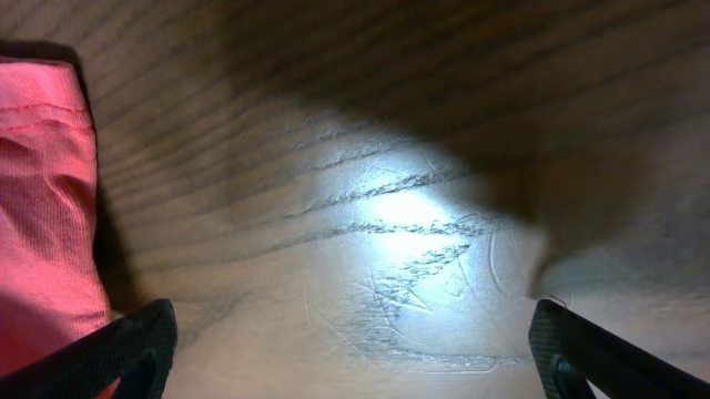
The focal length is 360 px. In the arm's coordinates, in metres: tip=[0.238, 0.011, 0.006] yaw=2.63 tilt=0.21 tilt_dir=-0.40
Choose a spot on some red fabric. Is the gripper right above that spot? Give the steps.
Red fabric: at (52, 297)
Going straight down, the gripper lands at: (365, 278)
Error right in the image ≈ -0.106 m
Error up in the image ≈ -0.013 m
Image right, in the arm's axes = (cos(yaw), sin(yaw)) = (cos(2.63), sin(2.63)) = (-0.872, 0.490)
Image up, in the arm's axes = (-sin(yaw), cos(yaw)) = (-0.490, -0.872)
Move = error right * image right + error up * image up = -0.106 * (-0.872, 0.490) + (-0.013) * (-0.490, -0.872) = (0.099, -0.041) m
New position = tip + move = (0.238, 0.011) + (0.099, -0.041) = (0.337, -0.030) m
Length of the move = sqrt(0.099^2 + (-0.041)^2) = 0.107 m
Lined up (within 0.02 m)? 0.107 >= 0.02, so no
